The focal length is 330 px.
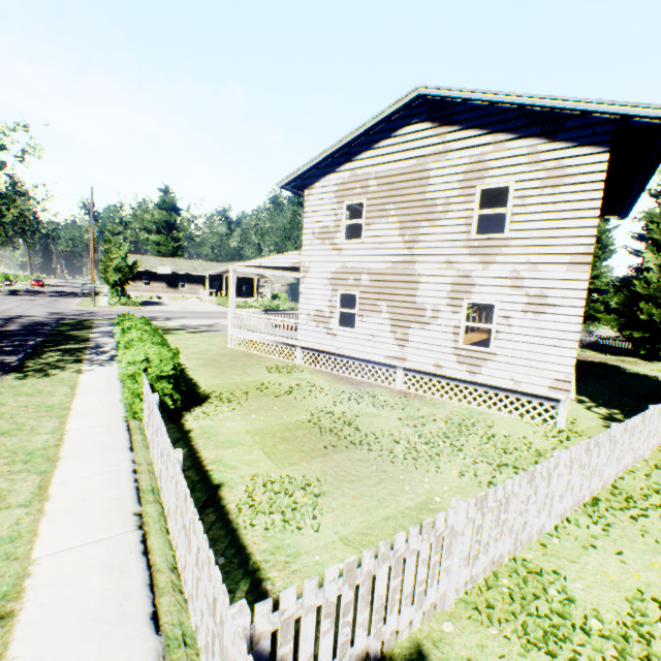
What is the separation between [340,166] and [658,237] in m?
23.5

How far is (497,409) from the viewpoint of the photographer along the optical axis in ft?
35.4

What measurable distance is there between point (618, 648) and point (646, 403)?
12942mm

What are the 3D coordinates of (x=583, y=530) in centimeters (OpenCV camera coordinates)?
(402, 318, 526)

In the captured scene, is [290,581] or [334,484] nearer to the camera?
[290,581]

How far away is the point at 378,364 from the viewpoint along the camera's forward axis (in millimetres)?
12844

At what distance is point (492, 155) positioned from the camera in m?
9.99

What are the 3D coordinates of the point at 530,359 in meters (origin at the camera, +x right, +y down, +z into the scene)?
(5.89, 0.87, 9.73)

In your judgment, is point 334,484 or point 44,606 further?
point 334,484

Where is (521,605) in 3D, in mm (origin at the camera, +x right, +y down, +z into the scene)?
(2236, 3230, 3879)

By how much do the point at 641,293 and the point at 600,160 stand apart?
813 inches

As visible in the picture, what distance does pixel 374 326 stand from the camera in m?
12.7

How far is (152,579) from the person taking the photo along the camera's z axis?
3.80 metres

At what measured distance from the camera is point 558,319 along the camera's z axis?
9273 mm

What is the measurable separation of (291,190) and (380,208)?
4.97 metres

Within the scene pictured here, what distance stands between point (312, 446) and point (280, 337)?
9.88 m

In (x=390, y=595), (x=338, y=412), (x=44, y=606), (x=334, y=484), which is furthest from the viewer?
(x=338, y=412)

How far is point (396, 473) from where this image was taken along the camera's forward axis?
6559mm

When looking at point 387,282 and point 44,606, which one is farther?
point 387,282

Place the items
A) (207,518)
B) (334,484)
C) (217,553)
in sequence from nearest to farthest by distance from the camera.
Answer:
(217,553) < (207,518) < (334,484)

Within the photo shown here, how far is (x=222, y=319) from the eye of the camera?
30781 millimetres

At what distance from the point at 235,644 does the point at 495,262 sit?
10607 millimetres

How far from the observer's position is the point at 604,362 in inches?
848
